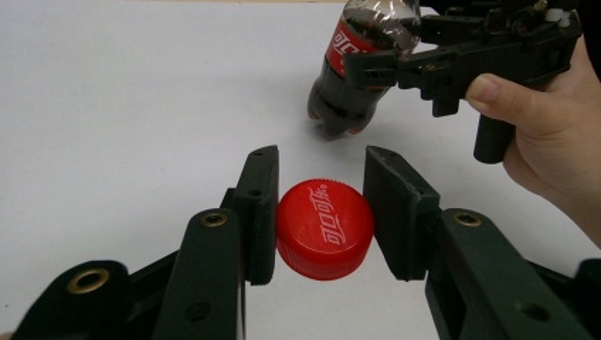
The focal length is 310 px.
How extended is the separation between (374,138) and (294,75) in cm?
11.6

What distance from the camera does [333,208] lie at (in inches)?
3.65

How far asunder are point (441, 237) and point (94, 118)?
0.273 m

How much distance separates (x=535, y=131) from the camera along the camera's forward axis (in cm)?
18.1

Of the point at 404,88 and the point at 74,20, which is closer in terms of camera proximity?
the point at 404,88

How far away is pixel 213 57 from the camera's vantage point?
330 millimetres

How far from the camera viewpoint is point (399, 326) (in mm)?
233

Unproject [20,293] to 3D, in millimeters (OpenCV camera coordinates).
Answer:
(-161, 71, 175)

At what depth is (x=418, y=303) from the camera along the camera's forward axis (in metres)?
0.248

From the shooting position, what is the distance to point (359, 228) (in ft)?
0.296

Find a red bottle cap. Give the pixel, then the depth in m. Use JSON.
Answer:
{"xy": [325, 228], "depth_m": 0.088}

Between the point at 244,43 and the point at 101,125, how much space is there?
184 mm

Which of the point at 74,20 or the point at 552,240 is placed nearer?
the point at 74,20

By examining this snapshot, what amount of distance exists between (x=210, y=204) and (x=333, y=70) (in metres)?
0.146

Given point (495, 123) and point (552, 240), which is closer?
point (495, 123)

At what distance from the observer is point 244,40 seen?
35.9cm

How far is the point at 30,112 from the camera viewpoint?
9.23 inches

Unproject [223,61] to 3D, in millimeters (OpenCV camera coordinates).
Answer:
(-84, -117, 331)
